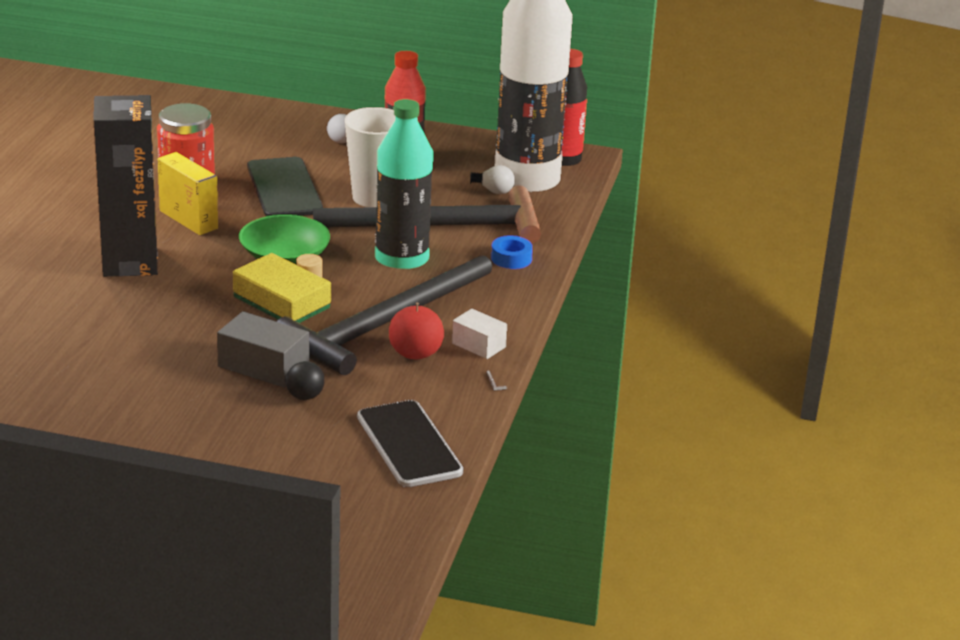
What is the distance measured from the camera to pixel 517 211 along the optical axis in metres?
2.548

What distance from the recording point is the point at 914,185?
483.7cm

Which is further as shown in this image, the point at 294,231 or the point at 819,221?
the point at 819,221

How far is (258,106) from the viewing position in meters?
2.836

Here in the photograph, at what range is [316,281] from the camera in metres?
2.343

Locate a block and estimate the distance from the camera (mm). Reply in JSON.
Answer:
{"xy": [261, 348], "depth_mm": 2196}

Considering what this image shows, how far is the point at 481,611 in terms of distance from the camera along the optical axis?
11.052ft

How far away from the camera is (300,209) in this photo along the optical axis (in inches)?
100.60

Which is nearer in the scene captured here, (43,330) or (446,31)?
(43,330)

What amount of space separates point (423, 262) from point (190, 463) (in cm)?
102.6

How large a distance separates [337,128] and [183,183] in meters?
0.305

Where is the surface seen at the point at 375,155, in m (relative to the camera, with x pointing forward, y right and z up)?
(2.540, -0.133, 0.209)

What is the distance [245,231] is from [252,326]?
26.5 cm

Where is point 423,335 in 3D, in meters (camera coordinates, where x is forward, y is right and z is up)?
(2.237, -0.063, -0.017)

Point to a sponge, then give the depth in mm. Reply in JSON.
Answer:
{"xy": [281, 288], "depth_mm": 2326}

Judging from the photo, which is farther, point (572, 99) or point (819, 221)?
point (819, 221)

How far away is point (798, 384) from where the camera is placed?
13.234 feet

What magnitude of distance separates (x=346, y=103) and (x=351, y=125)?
16.10 inches

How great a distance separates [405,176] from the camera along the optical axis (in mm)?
2387
